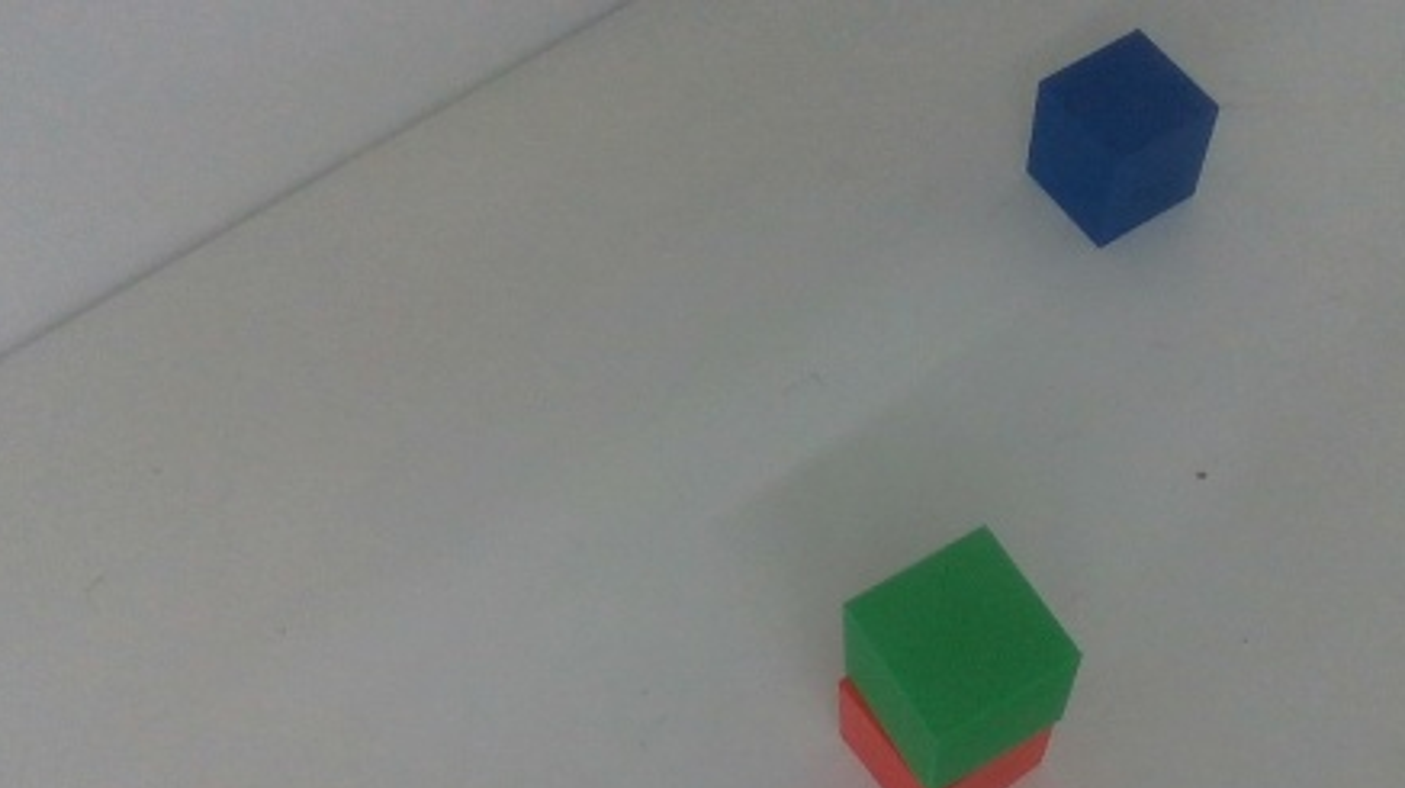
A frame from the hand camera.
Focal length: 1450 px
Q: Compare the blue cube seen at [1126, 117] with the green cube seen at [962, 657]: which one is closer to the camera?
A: The green cube, I think.
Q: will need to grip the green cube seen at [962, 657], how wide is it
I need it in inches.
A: About 2.3 inches.
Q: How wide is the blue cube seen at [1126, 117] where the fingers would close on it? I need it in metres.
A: Maybe 0.071 metres.
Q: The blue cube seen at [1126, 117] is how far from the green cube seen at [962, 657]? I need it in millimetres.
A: Straight line: 272 millimetres.
